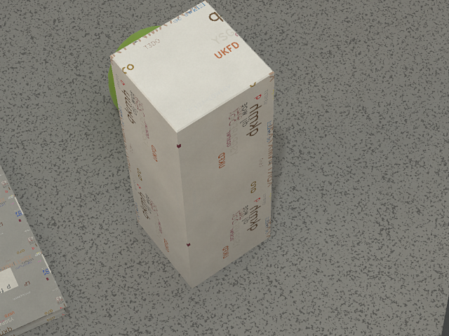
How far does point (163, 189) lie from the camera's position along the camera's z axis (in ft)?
2.444

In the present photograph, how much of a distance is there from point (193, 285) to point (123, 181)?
10.0 centimetres

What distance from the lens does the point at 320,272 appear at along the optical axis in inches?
32.64

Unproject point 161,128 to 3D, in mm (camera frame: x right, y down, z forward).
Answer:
(-36, -22, 679)

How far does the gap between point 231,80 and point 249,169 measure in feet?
0.291

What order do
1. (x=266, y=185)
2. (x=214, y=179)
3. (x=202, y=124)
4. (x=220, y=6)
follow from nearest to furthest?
(x=202, y=124)
(x=214, y=179)
(x=266, y=185)
(x=220, y=6)

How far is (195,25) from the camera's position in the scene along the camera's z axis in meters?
0.696

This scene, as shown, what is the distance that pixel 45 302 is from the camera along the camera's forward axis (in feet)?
2.653

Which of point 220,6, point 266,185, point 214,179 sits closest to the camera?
point 214,179

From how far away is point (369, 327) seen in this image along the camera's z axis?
80.7cm

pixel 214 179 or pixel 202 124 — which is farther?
pixel 214 179

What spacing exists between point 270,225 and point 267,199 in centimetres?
3.9

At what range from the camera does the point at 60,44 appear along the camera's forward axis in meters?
0.937

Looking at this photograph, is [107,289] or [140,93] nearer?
[140,93]

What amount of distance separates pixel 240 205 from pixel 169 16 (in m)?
0.232

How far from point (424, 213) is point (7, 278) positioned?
29.4 centimetres

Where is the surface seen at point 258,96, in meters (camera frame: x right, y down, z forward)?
(0.019, -0.041, 0.686)

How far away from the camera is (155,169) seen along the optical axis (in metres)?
0.737

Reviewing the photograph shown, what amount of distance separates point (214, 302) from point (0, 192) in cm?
17.3

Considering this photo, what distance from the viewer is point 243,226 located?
2.635 feet

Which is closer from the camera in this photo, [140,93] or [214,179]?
[140,93]

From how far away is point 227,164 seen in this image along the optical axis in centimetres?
72.4

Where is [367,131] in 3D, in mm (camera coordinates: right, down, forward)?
(105, -27, 889)
